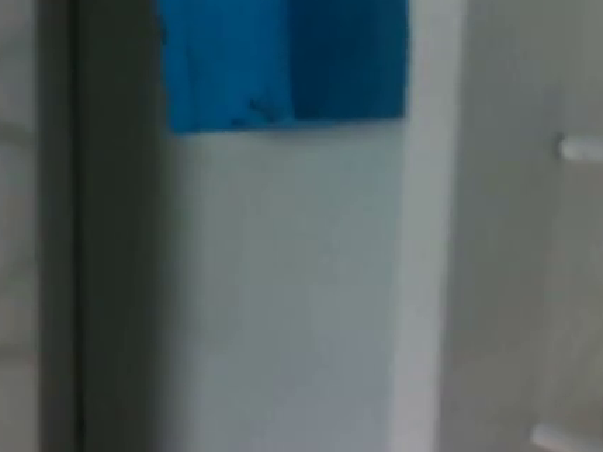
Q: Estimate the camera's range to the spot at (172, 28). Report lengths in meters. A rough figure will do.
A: 0.25 m
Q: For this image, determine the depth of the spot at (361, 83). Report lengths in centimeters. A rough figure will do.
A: 23 cm
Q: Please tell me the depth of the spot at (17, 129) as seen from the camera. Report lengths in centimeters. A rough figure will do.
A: 24 cm
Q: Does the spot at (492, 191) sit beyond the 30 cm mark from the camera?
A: nope
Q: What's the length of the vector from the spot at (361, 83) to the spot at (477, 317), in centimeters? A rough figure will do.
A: 9 cm
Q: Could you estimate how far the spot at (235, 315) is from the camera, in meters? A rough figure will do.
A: 0.32 m
